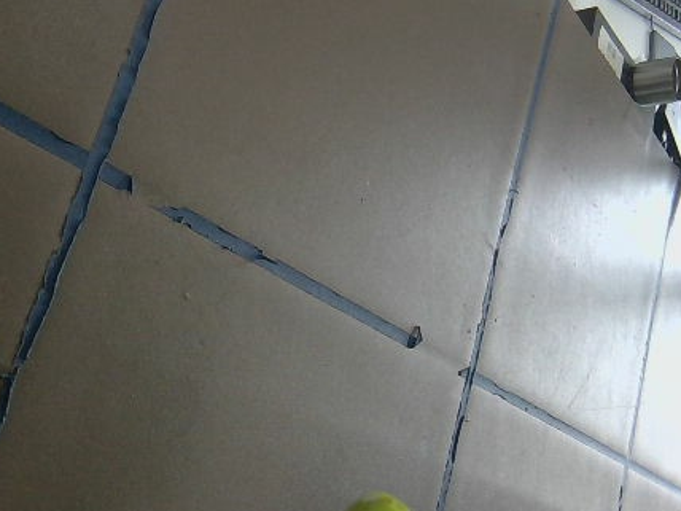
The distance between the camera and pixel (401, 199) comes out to 56.4 cm.
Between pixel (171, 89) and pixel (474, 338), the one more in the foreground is pixel (171, 89).
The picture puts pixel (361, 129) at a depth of 52.6 cm.
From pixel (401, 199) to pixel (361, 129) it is 6.8 cm.
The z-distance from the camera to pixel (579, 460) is 81.9 cm.
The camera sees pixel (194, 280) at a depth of 41.4 cm.
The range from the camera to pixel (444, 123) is 60.5 cm.
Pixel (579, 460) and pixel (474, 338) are 26.9 cm apart.
